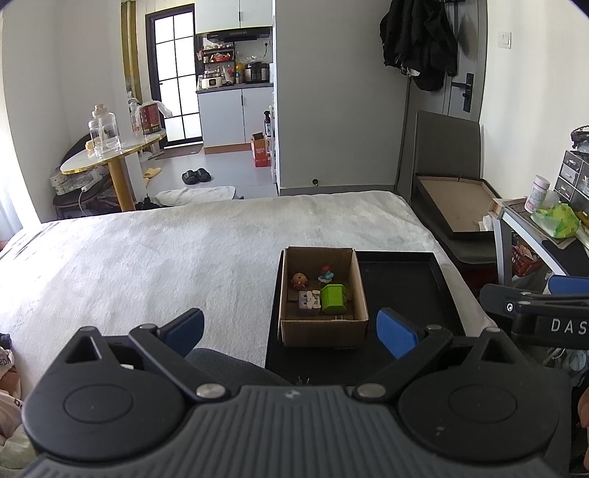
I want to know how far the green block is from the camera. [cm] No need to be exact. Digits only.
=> 53
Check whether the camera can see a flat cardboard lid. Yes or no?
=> yes
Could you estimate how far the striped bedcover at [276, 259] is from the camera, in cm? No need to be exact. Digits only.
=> can't see any striped bedcover
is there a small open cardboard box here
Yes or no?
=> yes
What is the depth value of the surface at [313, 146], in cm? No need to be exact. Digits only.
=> 180
